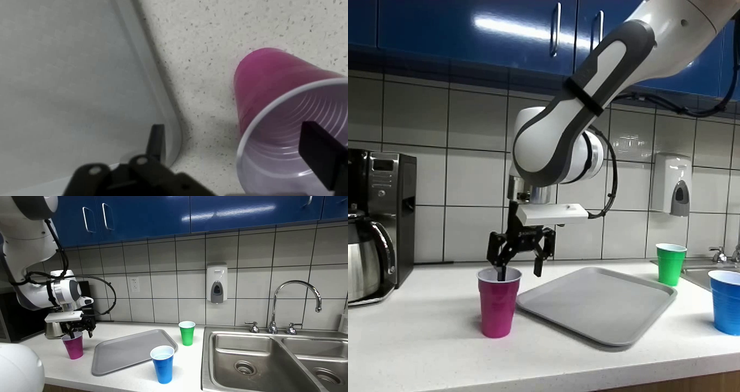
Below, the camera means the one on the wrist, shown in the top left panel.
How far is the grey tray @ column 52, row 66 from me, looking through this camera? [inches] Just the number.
9.8
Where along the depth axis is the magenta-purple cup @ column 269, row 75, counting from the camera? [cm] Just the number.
16.4
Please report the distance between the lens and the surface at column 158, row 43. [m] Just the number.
0.239
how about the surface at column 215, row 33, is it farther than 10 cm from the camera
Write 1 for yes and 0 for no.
1
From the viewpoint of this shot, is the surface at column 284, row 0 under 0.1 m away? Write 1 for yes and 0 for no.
0
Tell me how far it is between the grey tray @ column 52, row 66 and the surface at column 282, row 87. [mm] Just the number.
199
